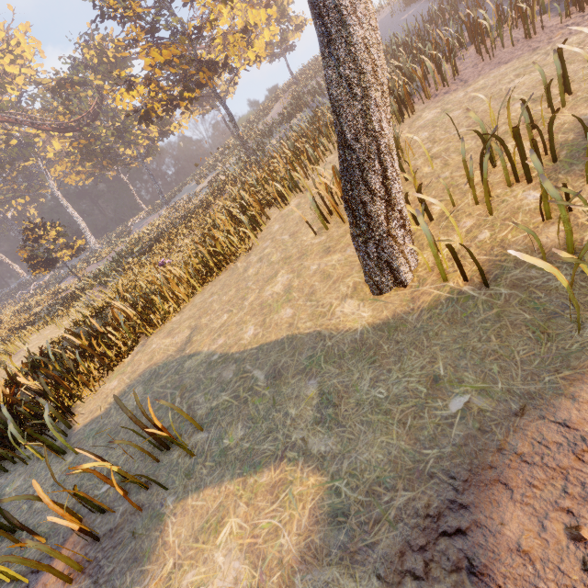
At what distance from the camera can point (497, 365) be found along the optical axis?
2.81m

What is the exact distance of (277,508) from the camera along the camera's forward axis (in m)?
2.90

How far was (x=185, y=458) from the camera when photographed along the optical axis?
13.5 feet

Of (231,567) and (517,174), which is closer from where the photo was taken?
(231,567)

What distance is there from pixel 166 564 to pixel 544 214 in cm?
594

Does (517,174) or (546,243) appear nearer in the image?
(546,243)

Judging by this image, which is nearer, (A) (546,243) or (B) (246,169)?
(A) (546,243)

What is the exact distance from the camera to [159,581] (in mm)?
2906

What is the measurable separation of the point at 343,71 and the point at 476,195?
284 centimetres

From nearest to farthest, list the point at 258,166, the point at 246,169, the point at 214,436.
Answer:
the point at 214,436
the point at 258,166
the point at 246,169

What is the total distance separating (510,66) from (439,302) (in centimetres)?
839

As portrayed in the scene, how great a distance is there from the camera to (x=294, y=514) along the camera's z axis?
9.08 ft

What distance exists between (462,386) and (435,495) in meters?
1.02

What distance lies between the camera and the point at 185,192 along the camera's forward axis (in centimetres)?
4781

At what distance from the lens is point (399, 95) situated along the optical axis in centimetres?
1073

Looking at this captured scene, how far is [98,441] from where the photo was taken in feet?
18.1

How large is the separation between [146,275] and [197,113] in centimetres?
4372

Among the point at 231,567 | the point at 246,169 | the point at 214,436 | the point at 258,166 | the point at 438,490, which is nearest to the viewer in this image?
the point at 438,490

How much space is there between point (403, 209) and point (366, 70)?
5.34 feet

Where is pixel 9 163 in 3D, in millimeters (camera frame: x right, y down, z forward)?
(-40864, -18682, 42250)

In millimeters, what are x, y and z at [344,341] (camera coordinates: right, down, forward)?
(729, 676, 4203)

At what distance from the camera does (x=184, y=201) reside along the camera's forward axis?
3753 cm

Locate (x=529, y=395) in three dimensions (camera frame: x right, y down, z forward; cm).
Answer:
(200, 86, 249)
